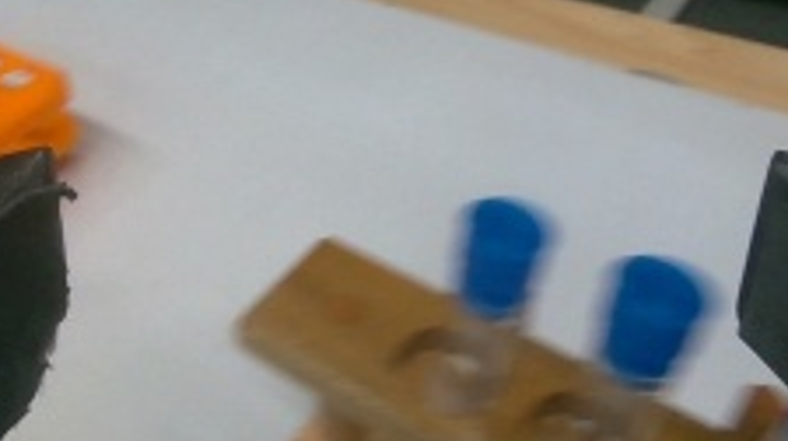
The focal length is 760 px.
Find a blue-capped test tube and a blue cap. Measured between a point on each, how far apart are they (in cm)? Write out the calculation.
Blue-capped test tube: at (502, 222), depth: about 13.7 cm
Blue cap: at (656, 302), depth: about 12.2 cm
Gap in the image plane: about 2.4 cm
Depth gap = 13.7 - 12.2 = 1.5 cm
Total distance = sqrt(gap in the image plane^2 + depth gap^2) = sqrt(2.4^2 + 1.5^2) = 2.8 cm
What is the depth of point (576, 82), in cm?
38.8
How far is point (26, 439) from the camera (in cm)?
24.5
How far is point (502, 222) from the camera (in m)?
0.137
